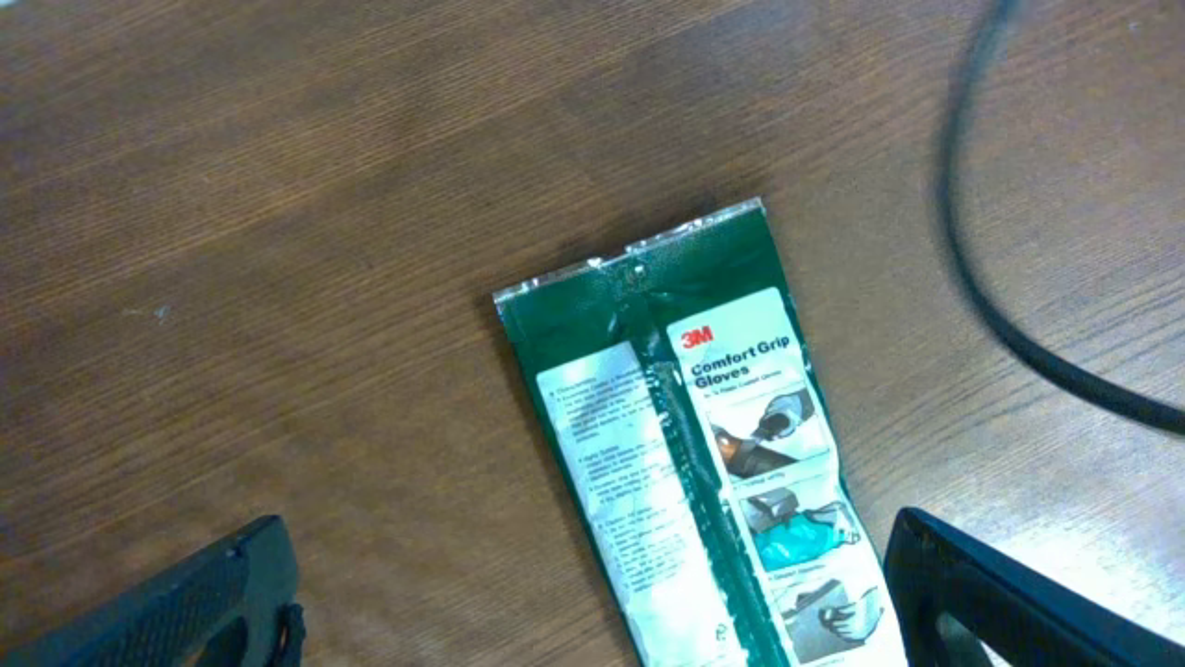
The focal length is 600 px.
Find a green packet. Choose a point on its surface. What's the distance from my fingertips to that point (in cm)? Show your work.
Where the fingertips would meet: at (588, 546), depth ~ 9.5 cm
Green packet: at (656, 334), depth ~ 30.4 cm
Ahead = object depth - fingertip depth = 30.4 - 9.5 = 20.9 cm
Right of the fingertips ~ 3.2 cm
Down from the fingertips ~ -3.3 cm
Straight-line distance = sqrt(ahead**2 + right**2 + down**2) = sqrt(20.9**2 + 3.2**2 + (-3.3)**2) = 21.4 cm
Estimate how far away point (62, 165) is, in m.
0.299
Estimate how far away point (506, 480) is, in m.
0.311
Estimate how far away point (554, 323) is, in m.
0.308
